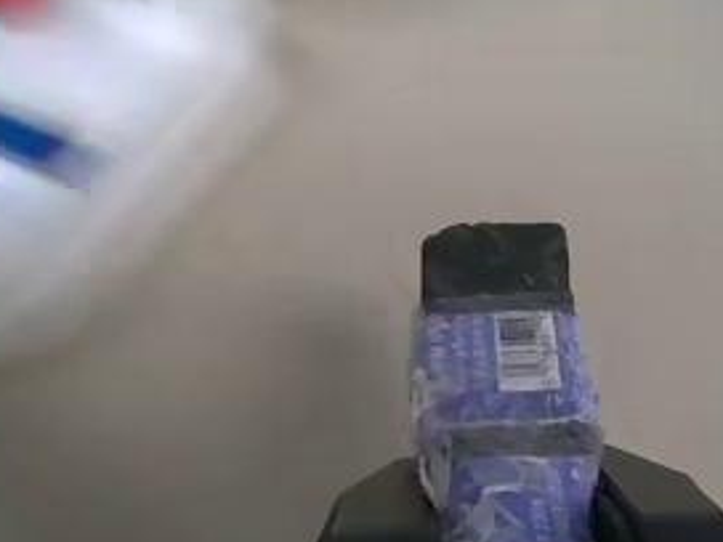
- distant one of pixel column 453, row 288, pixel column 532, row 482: pixel column 453, row 288
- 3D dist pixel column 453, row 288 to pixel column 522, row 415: 2.0cm
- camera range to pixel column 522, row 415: 8.5cm
